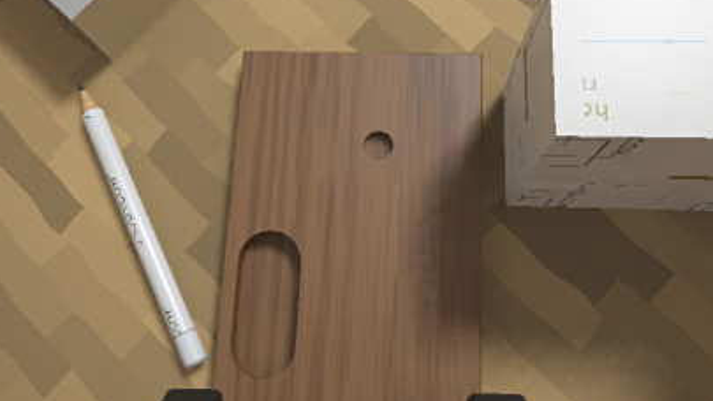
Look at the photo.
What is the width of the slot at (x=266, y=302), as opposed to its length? About 0.024 m
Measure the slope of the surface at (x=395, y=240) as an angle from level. About 0 degrees
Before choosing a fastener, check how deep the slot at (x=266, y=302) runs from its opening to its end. About 0.009 m
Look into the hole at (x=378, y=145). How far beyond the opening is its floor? About 0.004 m
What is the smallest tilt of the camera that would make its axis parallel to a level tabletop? About 78 degrees
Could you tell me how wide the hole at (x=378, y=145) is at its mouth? About 0.011 m
